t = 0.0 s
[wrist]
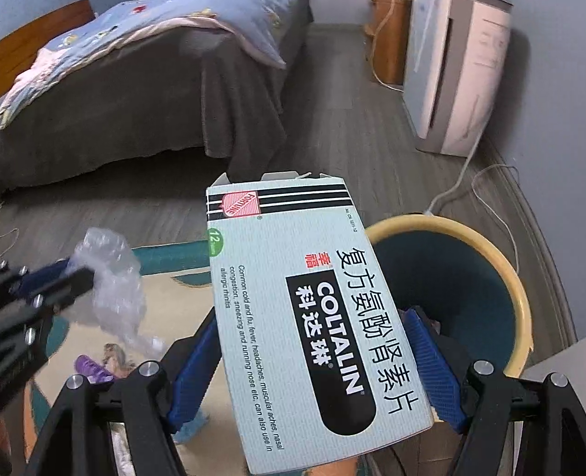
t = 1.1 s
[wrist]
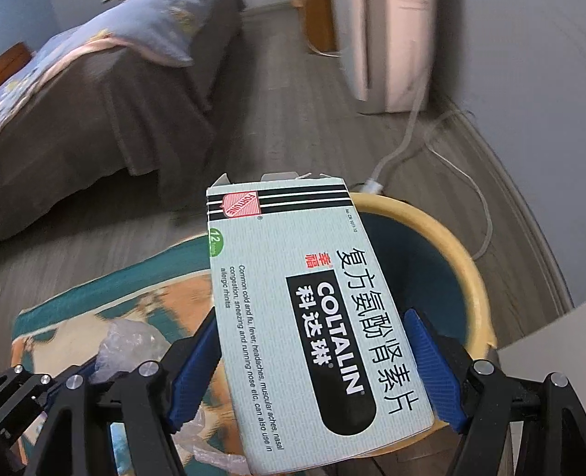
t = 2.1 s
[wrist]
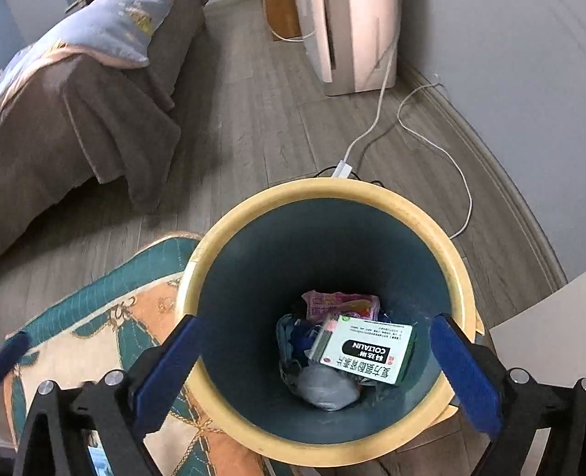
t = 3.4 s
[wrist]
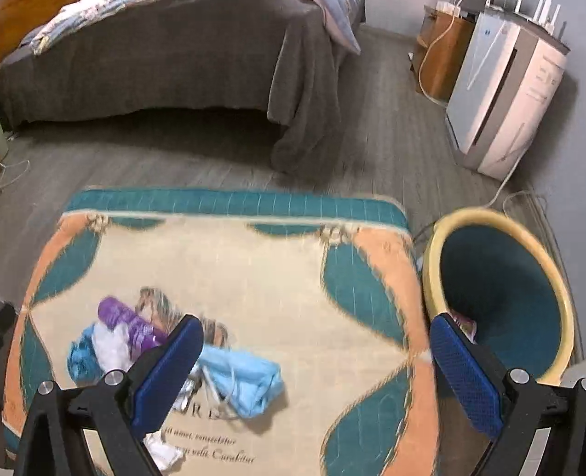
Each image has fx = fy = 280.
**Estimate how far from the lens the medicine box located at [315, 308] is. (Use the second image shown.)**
10.2 cm

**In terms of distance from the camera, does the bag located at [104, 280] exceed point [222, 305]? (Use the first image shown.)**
yes

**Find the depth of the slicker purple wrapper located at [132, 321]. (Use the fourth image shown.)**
23.1 cm

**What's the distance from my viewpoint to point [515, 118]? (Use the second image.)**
42.9 cm

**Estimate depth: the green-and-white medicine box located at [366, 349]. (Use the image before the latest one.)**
30.7 cm

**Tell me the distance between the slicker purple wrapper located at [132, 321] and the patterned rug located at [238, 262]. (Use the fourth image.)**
13.3 cm

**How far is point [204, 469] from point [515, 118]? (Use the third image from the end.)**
77.8 cm

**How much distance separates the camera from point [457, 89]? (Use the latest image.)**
90.5 cm

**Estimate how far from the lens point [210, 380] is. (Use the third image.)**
20.3 cm

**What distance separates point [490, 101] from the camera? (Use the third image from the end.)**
50.0 cm

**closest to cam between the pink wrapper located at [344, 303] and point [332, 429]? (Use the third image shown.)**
point [332, 429]

